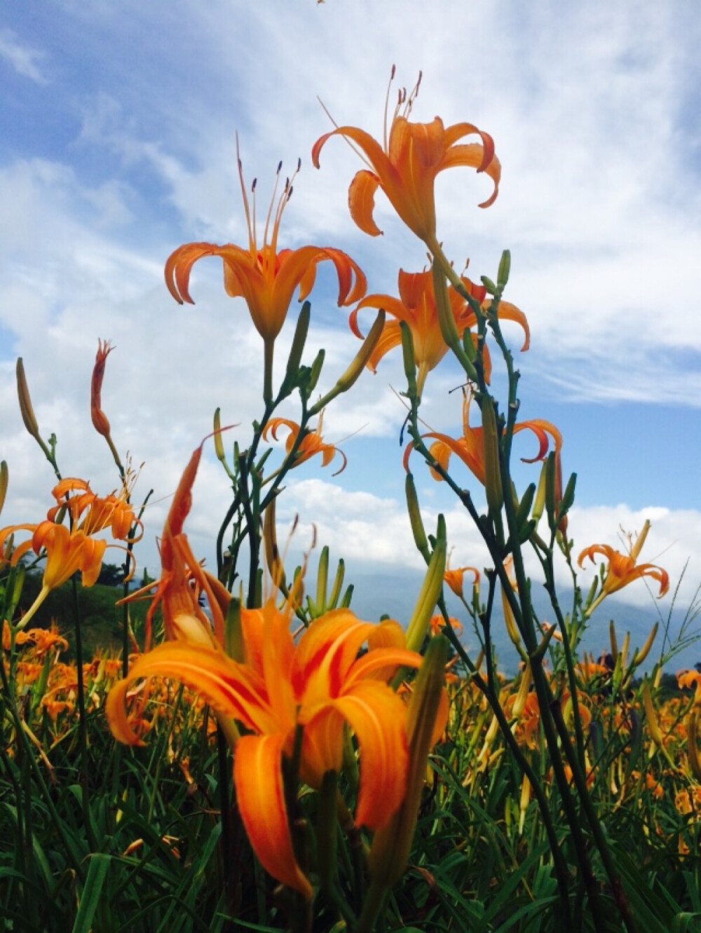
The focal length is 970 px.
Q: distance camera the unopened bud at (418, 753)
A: 315 millimetres.
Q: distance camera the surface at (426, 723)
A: 314 millimetres.
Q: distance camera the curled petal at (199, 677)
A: 327 millimetres.
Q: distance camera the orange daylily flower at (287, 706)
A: 343 millimetres.
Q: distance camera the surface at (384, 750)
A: 291 millimetres.
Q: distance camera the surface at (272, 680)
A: 342 millimetres.
